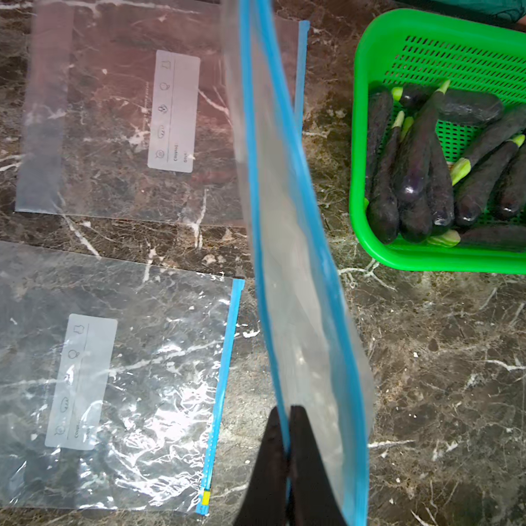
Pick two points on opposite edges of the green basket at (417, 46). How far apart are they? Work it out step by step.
True span ≈ 27.6 cm
Opposite edges: (489, 272), (500, 28)
Apparent span = √((500 - 489)² + (272 - 28)²) = 244 px
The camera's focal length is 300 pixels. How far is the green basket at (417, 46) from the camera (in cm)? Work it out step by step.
Distance from the camera = focal length · true span / apparent span = 300 · 27.6 / 244 = 33.9 cm
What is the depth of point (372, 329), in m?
0.406
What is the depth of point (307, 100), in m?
0.403
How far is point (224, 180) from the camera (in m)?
0.377
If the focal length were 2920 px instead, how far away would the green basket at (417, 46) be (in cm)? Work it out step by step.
Distance from the camera = focal length · true span / apparent span = 2920 · 27.6 / 244 = 330.3 cm
